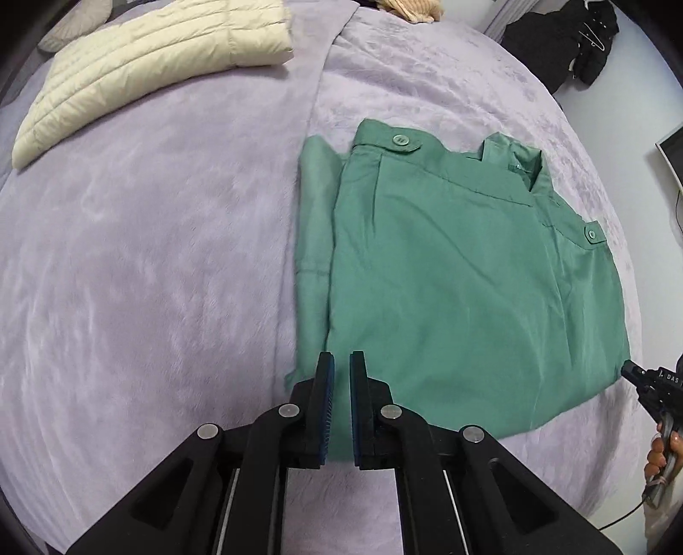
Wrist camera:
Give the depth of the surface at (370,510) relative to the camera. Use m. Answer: 0.146 m
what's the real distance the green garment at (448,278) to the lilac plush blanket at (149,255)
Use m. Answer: 0.228 m
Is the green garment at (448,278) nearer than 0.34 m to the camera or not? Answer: yep
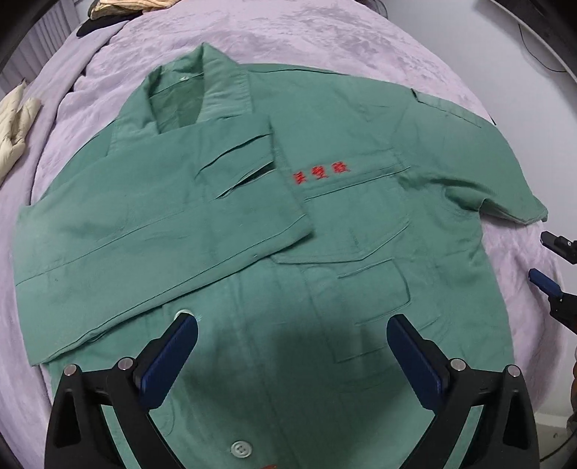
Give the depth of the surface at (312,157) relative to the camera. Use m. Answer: 0.208 m
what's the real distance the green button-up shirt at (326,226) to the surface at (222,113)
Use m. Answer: 0.164 m
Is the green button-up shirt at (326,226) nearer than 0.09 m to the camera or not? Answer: nope
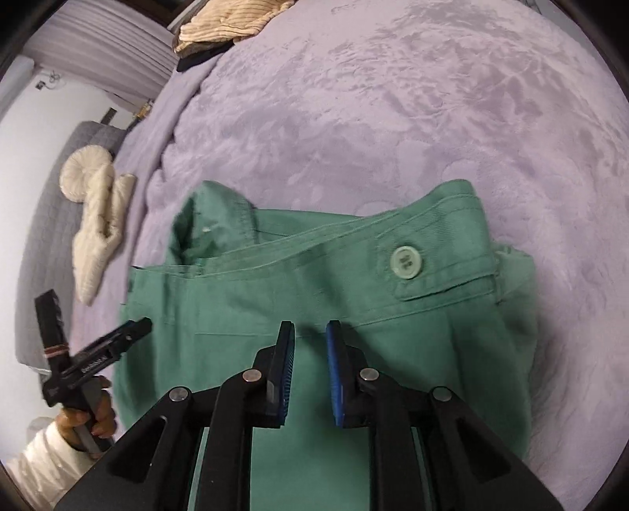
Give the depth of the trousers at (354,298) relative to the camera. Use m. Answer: 0.140 m
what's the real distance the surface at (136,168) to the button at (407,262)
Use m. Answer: 0.680 m
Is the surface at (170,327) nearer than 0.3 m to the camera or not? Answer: yep
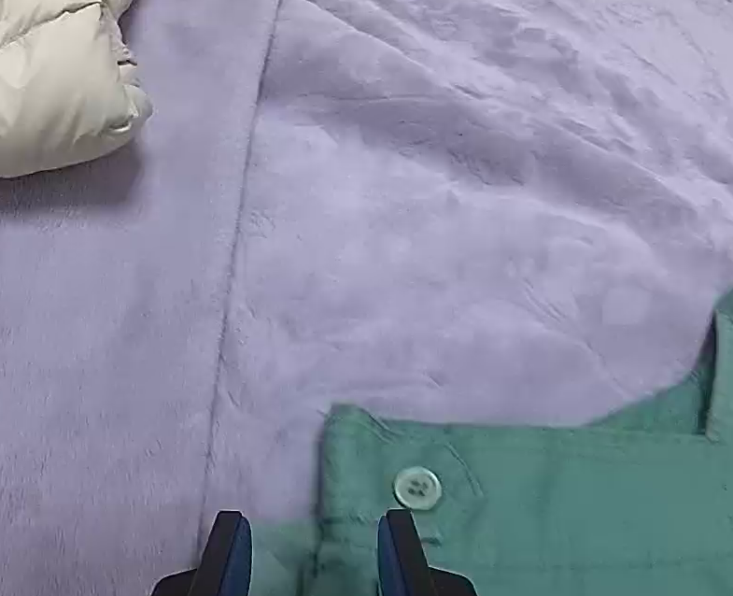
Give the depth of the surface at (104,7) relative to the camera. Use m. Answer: 0.157 m
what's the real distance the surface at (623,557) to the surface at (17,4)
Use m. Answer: 0.281 m
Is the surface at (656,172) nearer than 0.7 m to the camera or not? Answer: yep
